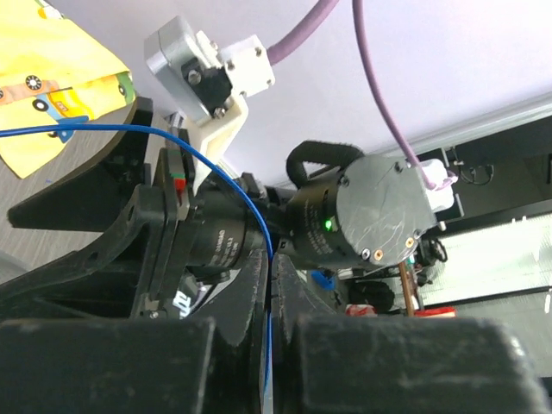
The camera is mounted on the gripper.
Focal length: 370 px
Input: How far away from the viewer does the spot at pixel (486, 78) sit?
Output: 65.7 cm
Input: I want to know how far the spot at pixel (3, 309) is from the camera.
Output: 18.2 cm
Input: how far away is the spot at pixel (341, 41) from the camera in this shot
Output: 60.6 cm
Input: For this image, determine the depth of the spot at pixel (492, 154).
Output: 84.6 cm
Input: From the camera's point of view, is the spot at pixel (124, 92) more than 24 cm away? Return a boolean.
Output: True
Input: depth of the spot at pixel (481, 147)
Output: 82.5 cm
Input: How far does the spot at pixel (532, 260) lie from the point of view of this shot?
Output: 330.1 cm
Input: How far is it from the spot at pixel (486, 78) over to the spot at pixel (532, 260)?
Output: 333.9 cm
